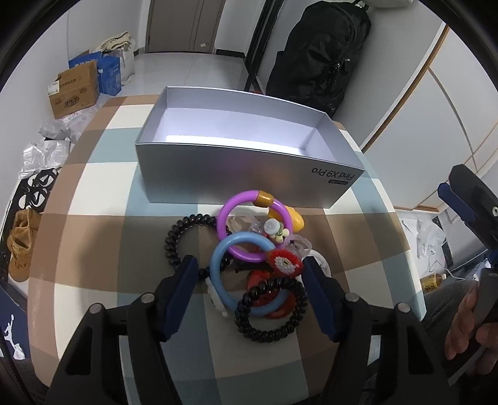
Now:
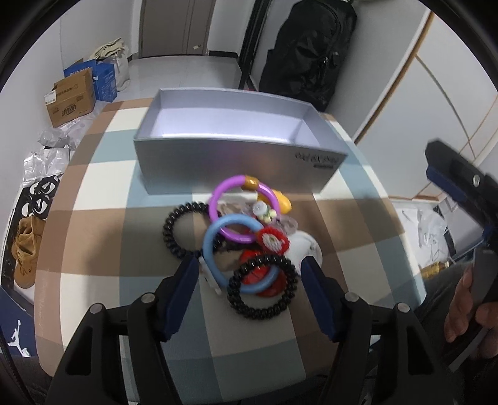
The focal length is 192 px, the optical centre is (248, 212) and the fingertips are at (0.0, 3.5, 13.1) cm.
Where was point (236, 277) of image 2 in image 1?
[245, 301]
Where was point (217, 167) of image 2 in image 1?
[224, 176]
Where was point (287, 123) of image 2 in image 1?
[298, 131]
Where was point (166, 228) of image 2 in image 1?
[168, 242]
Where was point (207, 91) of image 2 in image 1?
[216, 91]
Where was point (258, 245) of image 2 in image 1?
[268, 266]
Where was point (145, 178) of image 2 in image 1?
[146, 184]
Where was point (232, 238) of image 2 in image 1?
[241, 257]
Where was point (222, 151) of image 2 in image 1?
[230, 160]
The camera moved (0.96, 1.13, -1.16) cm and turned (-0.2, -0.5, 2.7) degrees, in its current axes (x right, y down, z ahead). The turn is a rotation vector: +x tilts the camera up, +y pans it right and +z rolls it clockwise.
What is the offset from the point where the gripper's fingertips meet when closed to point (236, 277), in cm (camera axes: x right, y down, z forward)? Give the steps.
In image 1: (245, 301)
Lens distortion: too large to triangulate
Depth ≈ 11.9 cm
Right of the camera ≈ -0.8 cm
Down from the camera ≈ 4.2 cm
From the fingertips = (right, down, depth) − fingertips = (-0.8, 4.2, 11.9) − (0.0, 3.5, 13.1) = (-0.8, 0.7, -1.2) cm
Between the fingers? yes
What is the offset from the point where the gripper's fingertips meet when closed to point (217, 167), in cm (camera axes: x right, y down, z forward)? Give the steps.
In image 1: (224, 176)
Lens distortion: too large to triangulate
Depth ≈ 15.0 cm
Right of the camera = (x − centre x) × depth ÷ focal length = (217 − 248) × 15.0 ÷ 192 = -2.4 cm
Down from the camera = (y − centre y) × depth ÷ focal length = (167 − 212) × 15.0 ÷ 192 = -3.5 cm
From the fingertips = (right, down, depth) − fingertips = (-2.4, -3.5, 15.0) − (0.0, 3.5, 13.1) = (-2.4, -7.0, 1.9) cm
Between the fingers? no
